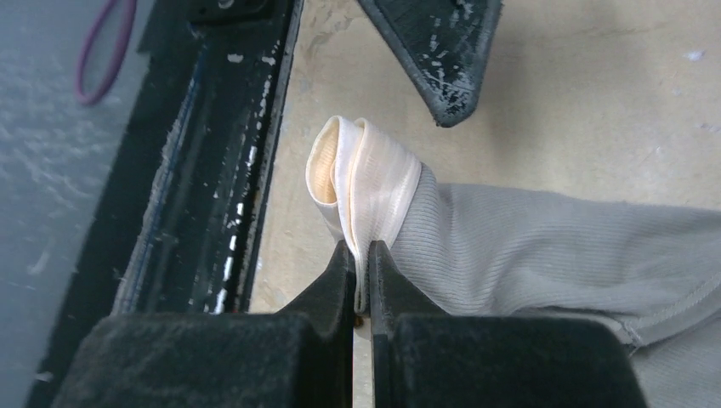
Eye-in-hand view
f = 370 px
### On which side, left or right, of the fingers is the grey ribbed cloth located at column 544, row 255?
right

